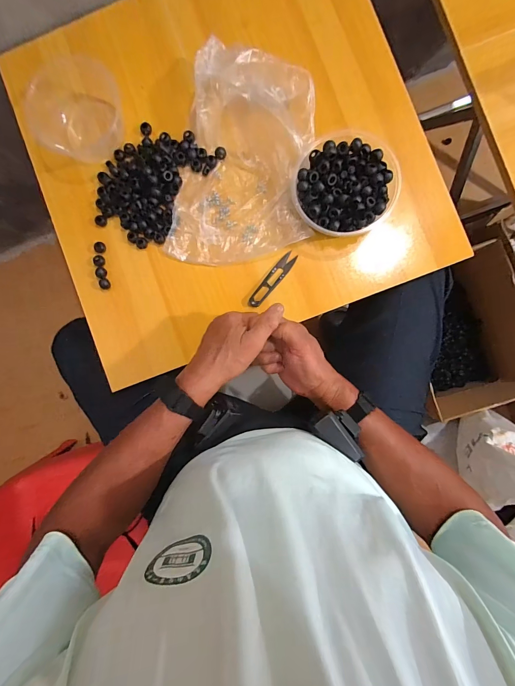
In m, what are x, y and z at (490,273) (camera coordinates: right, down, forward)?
(0.587, -0.175, 0.778)

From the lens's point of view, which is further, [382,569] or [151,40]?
[151,40]

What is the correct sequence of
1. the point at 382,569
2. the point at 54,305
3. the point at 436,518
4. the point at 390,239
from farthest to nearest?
the point at 54,305 → the point at 390,239 → the point at 436,518 → the point at 382,569

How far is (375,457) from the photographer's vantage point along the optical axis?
379mm

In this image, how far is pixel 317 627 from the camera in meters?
0.178

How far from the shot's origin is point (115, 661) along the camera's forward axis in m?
0.175

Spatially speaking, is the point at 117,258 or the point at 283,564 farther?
the point at 117,258

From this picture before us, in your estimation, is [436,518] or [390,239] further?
[390,239]

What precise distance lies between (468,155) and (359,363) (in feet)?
1.987

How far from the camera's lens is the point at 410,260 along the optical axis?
47.2cm

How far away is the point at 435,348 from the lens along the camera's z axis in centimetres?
50.1

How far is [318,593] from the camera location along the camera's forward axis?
0.197m

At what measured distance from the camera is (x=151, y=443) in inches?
13.95

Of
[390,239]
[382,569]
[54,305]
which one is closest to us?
[382,569]

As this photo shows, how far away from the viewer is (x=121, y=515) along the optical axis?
35.5 cm

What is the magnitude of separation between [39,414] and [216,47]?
1154 millimetres

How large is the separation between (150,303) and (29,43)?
48.1cm

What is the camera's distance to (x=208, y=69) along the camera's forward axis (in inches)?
17.28

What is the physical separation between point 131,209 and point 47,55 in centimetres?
31.4

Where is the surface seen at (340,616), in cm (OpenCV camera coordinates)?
(5.0, 16.4, 18.4)

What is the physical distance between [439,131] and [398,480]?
1071 millimetres

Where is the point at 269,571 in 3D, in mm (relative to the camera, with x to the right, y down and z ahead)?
(8, 160, 216)

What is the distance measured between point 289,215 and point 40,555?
0.489m
